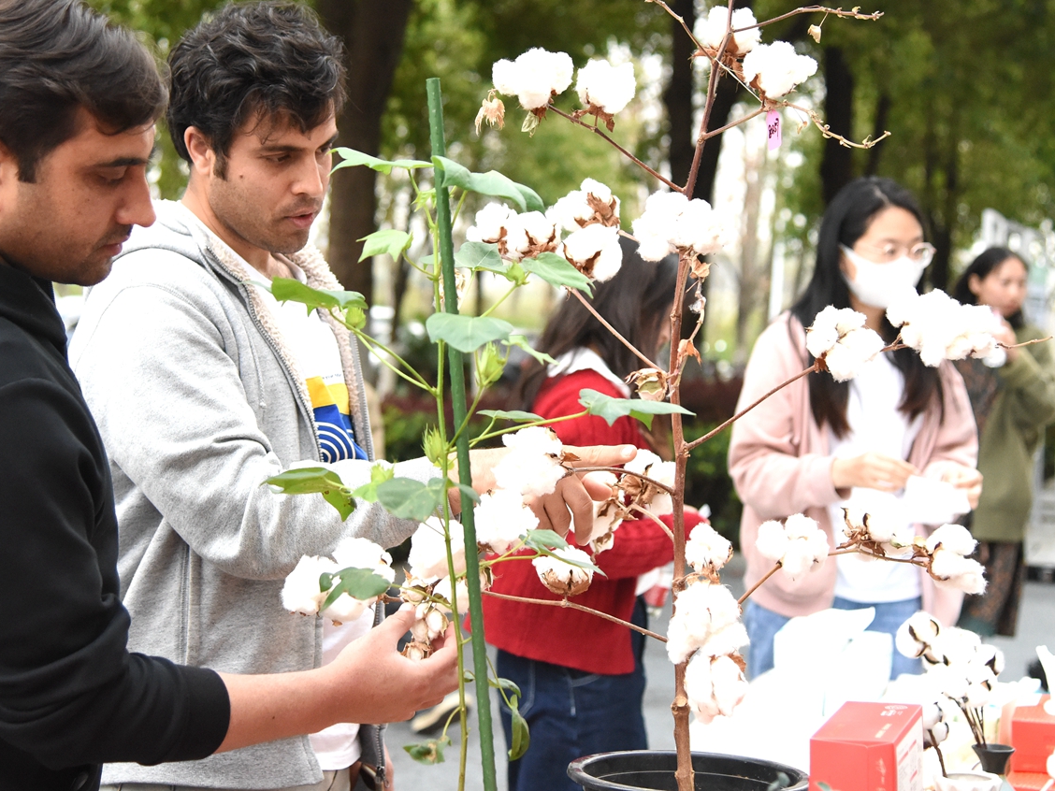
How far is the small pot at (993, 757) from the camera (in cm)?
207.8
